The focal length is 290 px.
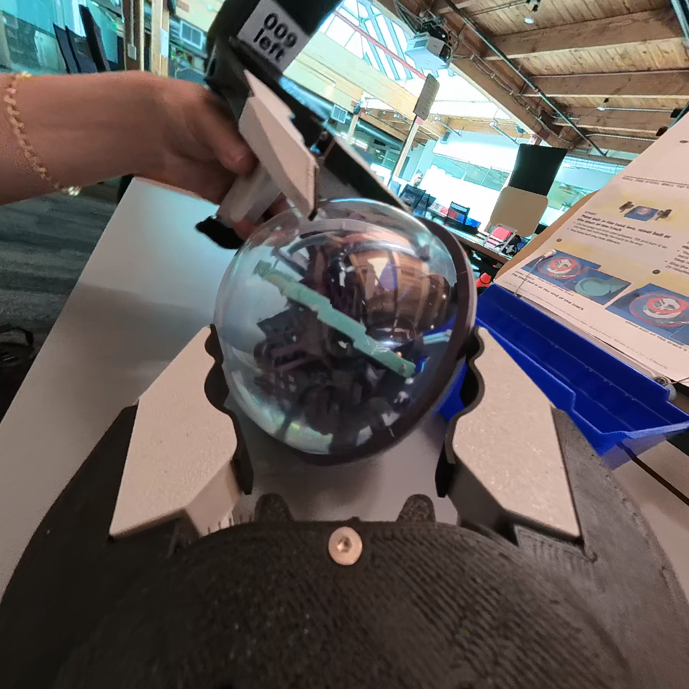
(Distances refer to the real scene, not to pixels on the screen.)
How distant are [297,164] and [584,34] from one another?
614.7 cm

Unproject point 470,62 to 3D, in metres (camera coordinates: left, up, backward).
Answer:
(-2.148, 4.800, -4.923)

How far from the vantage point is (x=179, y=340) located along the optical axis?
0.244 metres

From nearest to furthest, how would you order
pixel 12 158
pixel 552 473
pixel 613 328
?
pixel 552 473 < pixel 12 158 < pixel 613 328

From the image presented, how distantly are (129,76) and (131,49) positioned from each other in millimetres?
5314

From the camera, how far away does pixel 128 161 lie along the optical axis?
0.206 meters

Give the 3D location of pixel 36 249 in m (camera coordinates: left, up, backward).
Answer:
(1.593, 0.490, -1.493)

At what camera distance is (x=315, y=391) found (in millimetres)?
132

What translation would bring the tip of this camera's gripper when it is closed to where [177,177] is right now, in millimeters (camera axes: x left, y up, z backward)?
(123, 109, -61)

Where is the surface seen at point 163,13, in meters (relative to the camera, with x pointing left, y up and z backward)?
(2.835, 5.188, -4.535)

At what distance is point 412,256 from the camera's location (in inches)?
5.23

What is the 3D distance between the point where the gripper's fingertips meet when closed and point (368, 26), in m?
7.119

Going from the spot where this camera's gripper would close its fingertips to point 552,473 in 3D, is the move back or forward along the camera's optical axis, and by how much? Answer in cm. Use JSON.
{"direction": "back", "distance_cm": 8.8}

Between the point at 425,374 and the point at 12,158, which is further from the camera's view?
the point at 12,158

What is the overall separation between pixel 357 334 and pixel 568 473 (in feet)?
0.265

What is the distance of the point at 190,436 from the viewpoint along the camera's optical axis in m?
0.073

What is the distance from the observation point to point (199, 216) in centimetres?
52.1

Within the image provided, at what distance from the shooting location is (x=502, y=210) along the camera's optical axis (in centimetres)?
190.0

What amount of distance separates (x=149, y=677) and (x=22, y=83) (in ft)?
0.984

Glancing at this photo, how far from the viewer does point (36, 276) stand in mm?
1327

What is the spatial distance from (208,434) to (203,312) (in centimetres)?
24.6

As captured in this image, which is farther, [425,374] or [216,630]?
[425,374]

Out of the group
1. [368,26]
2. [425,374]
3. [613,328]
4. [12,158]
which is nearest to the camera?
[425,374]

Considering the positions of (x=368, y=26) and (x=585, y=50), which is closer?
(x=585, y=50)

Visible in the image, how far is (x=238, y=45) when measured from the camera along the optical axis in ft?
0.526

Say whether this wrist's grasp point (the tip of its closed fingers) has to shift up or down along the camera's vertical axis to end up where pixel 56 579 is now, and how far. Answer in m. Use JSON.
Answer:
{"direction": "down", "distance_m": 0.054}

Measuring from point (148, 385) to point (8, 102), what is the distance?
0.188 m
